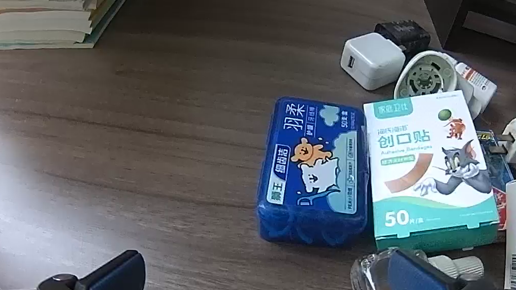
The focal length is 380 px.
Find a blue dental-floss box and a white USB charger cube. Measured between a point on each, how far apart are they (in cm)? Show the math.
Blue dental-floss box: pixel (313, 185), depth: about 20.1 cm
White USB charger cube: pixel (372, 59), depth: about 28.1 cm
Gap in the image plane: about 11.0 cm
Depth gap = 28.1 - 20.1 = 8.0 cm
Distance = sqrt(gap in the image plane^2 + depth gap^2) = sqrt(11.0^2 + 8.0^2) = 13.6 cm
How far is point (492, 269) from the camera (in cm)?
20.6
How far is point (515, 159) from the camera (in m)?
0.237
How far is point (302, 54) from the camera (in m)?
0.321
